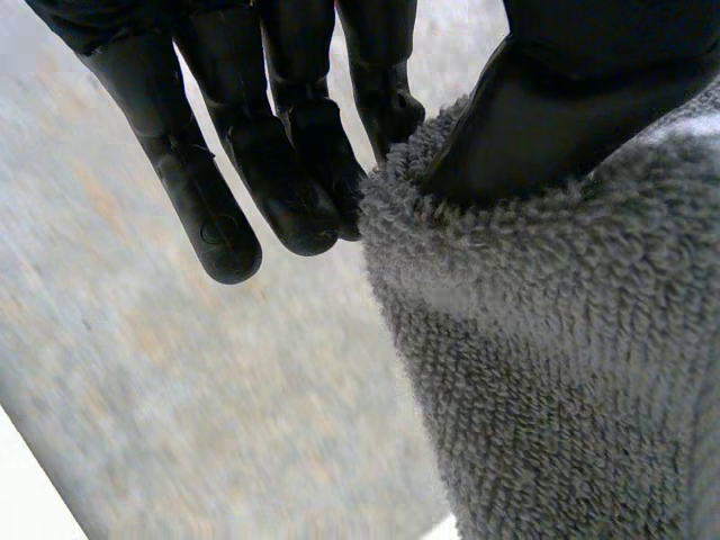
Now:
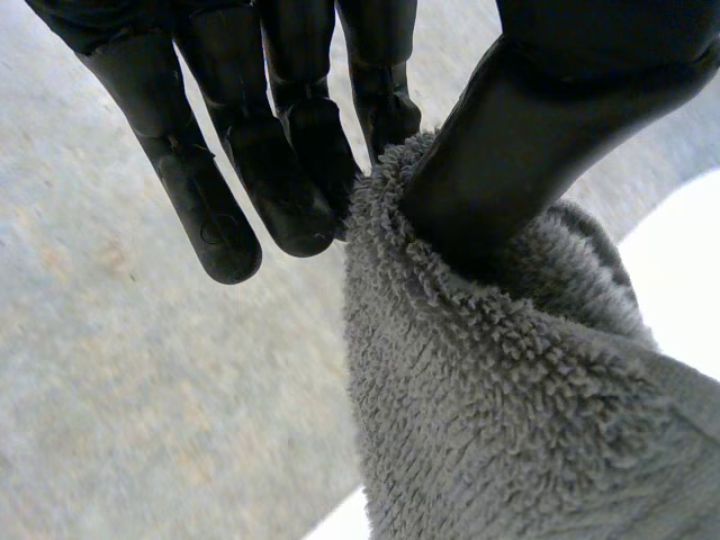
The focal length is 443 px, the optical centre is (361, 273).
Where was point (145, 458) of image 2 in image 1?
[280, 459]
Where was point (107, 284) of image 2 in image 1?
[243, 302]
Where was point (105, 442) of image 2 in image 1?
[247, 444]
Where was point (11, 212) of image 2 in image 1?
[164, 239]
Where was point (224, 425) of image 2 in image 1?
[347, 433]
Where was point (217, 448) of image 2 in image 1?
[342, 453]
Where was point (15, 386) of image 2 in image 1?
[174, 392]
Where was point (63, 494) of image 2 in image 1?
[216, 486]
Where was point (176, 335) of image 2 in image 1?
[303, 349]
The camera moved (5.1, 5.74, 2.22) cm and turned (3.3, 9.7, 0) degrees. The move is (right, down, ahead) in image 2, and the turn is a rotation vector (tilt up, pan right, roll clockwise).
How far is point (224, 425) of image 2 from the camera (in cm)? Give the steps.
Match in image 1: (347, 433)
Lens distortion: small
Corrected for the turn = (347, 433) rotated by (-3.3, -9.7, 0) degrees = (270, 466)
Parallax in x = 270 - 224 = 46 px
Pixels from centre = 270 - 361 = -91 px
Depth = (focal length * move right - pixels from centre * move ahead) / parallax = (443 * 5.1 - (-91) * 2.22) / 46 = (2259.3 - (-202.02)) / 46 = 2461.32 / 46 = 53.5 cm
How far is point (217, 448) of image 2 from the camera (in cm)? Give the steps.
Match in image 1: (342, 453)
Lens distortion: small
Corrected for the turn = (342, 453) rotated by (-3.3, -9.7, 0) degrees = (264, 488)
Parallax in x = 264 - 217 = 47 px
Pixels from centre = 264 - 361 = -97 px
Depth = (focal length * move right - pixels from centre * move ahead) / parallax = (443 * 5.1 - (-97) * 2.22) / 47 = (2259.3 - (-215.34)) / 47 = 2474.64 / 47 = 52.7 cm
